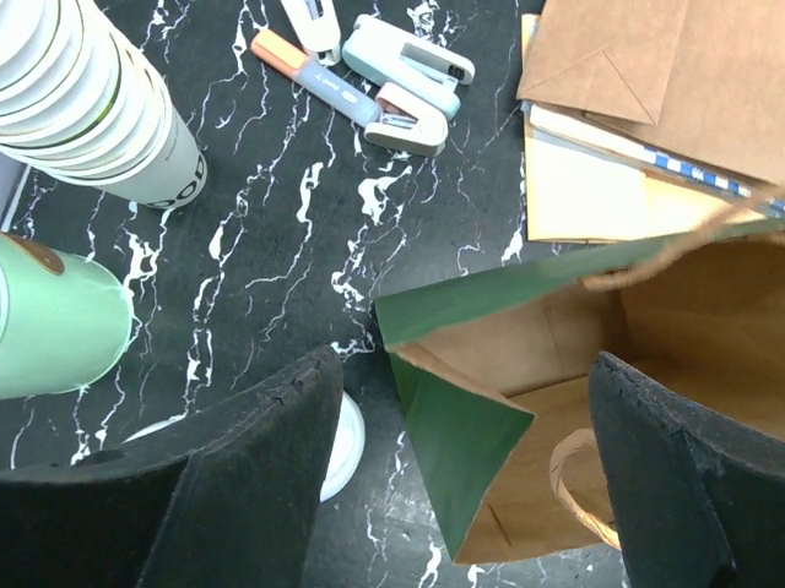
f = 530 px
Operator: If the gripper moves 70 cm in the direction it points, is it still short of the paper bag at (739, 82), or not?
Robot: no
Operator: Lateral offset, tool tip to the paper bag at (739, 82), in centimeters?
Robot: 23.8 cm right
